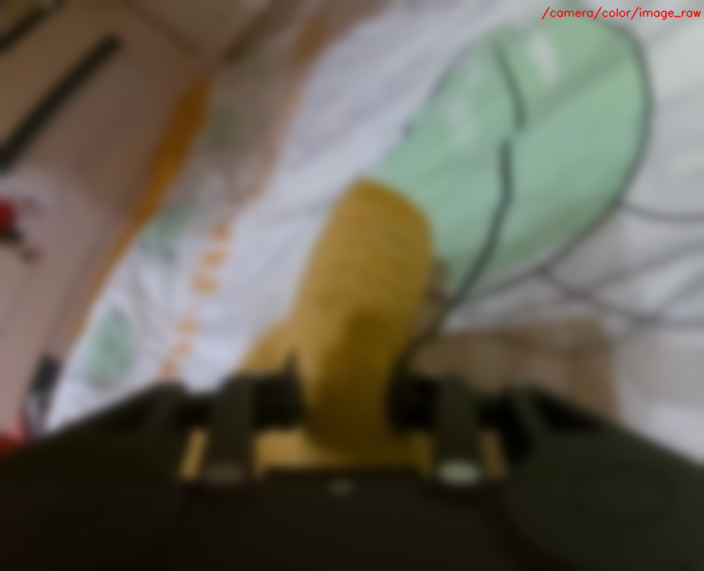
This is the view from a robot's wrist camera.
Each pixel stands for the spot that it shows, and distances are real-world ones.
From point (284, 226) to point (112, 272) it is 483 mm.
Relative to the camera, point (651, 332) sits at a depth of 119 mm.
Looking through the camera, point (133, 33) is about 940 mm away.
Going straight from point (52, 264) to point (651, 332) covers 1039 mm.
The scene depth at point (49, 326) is 719 mm.
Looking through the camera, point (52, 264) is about 754 mm away.
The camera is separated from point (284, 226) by 421 mm.
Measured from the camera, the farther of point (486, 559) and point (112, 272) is point (112, 272).
